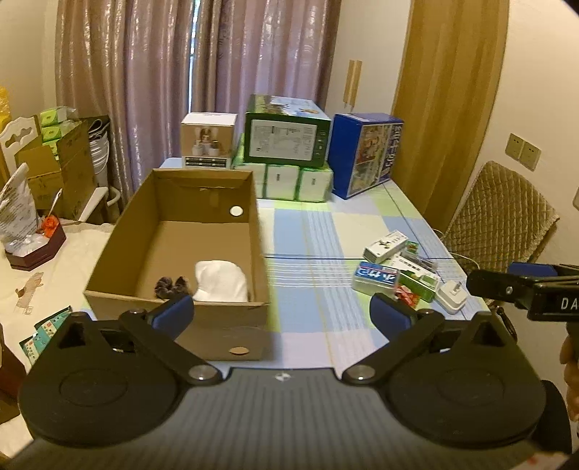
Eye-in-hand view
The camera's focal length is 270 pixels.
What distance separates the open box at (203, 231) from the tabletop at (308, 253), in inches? ~8.9 in
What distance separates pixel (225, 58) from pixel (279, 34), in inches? ~13.4 in
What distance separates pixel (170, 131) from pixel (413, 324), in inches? ~69.3 in
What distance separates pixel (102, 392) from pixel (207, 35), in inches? ~65.6 in
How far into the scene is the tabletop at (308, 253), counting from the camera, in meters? ~0.554 m
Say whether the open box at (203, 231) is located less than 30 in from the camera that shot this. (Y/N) Y
